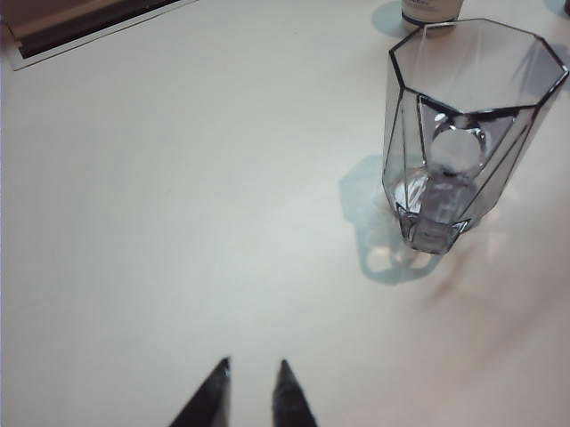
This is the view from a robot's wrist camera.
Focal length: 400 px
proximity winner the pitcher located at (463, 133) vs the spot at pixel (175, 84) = The pitcher located at (463, 133).
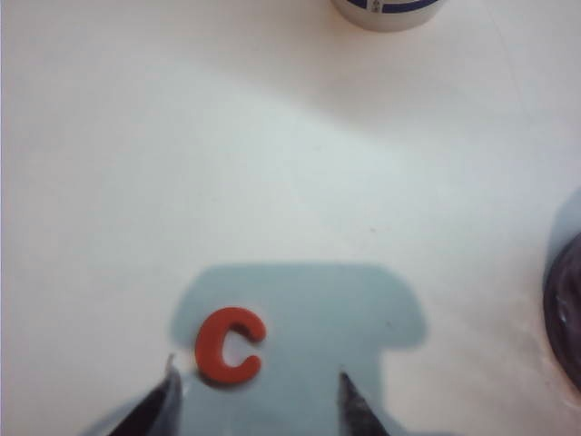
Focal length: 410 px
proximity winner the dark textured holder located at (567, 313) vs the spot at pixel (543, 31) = The dark textured holder located at (567, 313).
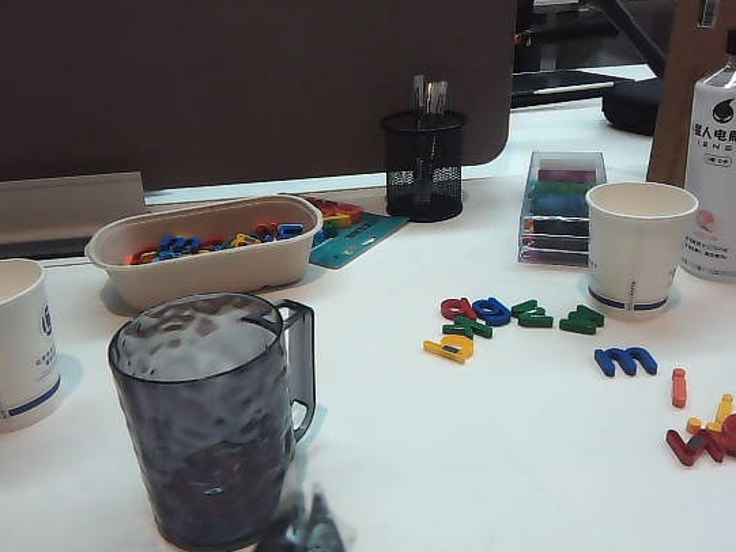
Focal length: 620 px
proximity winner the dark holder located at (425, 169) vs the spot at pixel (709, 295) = The spot at pixel (709, 295).
